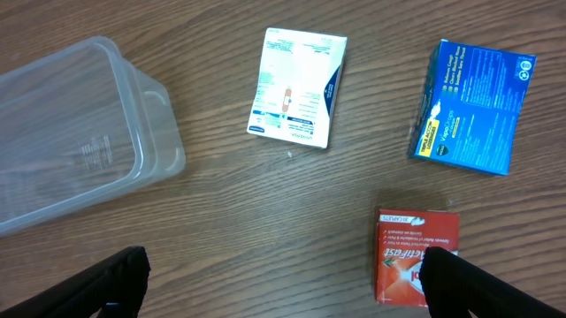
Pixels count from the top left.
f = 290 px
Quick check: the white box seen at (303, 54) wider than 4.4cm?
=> yes
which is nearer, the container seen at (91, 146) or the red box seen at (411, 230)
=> the red box
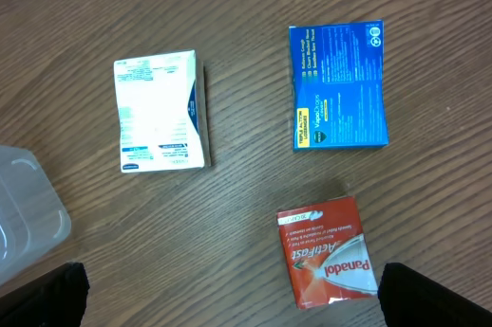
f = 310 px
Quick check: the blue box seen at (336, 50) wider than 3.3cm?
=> yes
